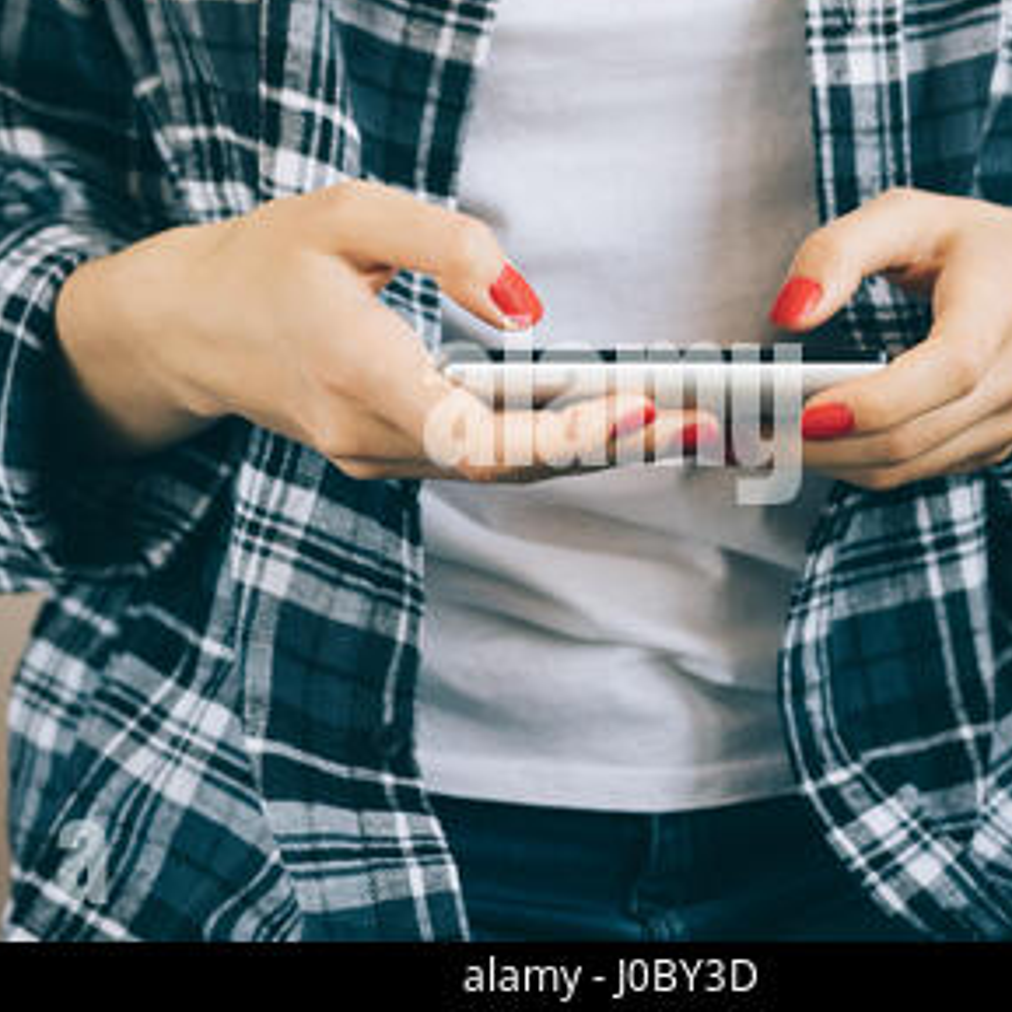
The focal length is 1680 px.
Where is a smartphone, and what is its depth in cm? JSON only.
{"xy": [660, 376], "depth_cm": 50.2}
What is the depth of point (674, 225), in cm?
67.8
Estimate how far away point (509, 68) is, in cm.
66.3
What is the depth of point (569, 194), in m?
0.673
